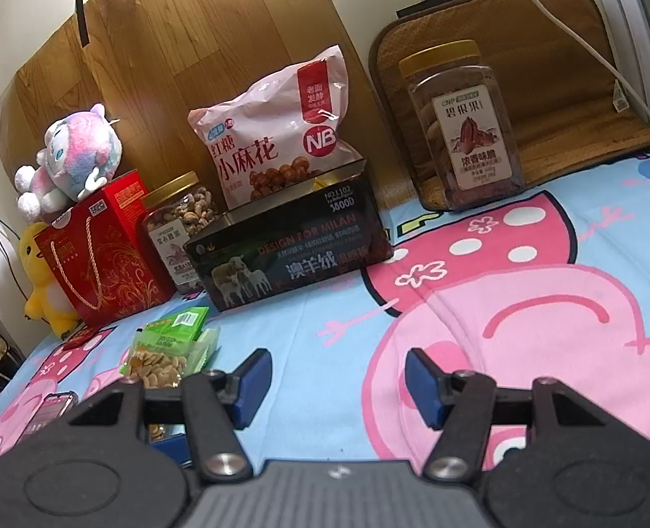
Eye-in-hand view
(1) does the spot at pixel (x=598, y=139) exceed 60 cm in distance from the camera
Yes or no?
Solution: no
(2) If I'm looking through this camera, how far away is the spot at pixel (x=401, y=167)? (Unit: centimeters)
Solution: 51.3 cm
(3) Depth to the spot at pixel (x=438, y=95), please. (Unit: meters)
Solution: 0.327 m
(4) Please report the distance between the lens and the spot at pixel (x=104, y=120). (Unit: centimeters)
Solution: 51.3 cm
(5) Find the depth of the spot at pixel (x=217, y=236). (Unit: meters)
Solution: 0.364 m
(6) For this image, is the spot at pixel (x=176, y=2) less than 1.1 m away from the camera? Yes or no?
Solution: yes
